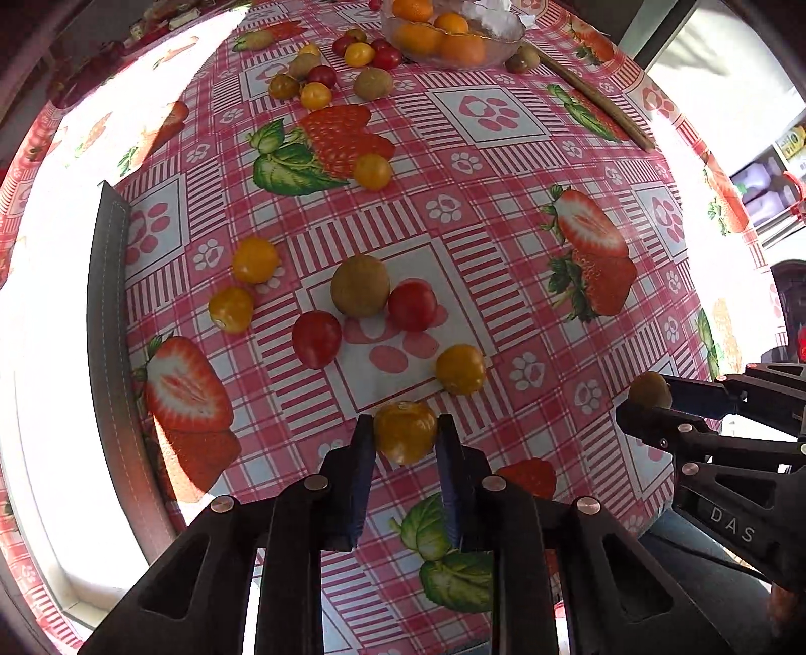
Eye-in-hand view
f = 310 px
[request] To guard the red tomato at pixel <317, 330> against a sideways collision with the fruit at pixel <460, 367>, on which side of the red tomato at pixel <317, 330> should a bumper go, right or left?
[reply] right
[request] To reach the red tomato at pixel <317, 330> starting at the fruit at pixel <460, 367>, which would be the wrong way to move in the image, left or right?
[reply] right
